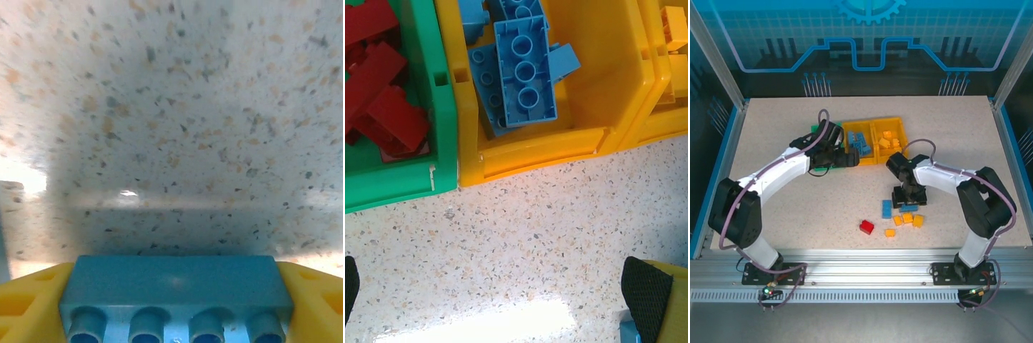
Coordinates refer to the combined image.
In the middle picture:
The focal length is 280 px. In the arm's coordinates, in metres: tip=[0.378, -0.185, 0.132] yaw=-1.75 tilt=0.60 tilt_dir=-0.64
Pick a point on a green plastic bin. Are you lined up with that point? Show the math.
Green plastic bin: pixel (350, 196)
Going straight down, the gripper lands at: (445, 226)
Error right in the image ≈ -0.058 m
Error up in the image ≈ 0.024 m
Image right, in the arm's axes = (cos(yaw), sin(yaw)) = (cos(-1.75), sin(-1.75)) = (-0.178, -0.984)
Image up, in the arm's axes = (-sin(yaw), cos(yaw)) = (0.984, -0.178)
Move = error right × image right + error up × image up = -0.058 × (-0.178, -0.984) + 0.024 × (0.984, -0.178) = (0.034, 0.053) m
Goal = tip + move = (0.378, -0.185) + (0.034, 0.053) = (0.412, -0.132) m
Length of the move = √(0.034² + 0.053²) = 0.063 m
Lined up (within 0.02 m)? 0.063 ≥ 0.02, so no
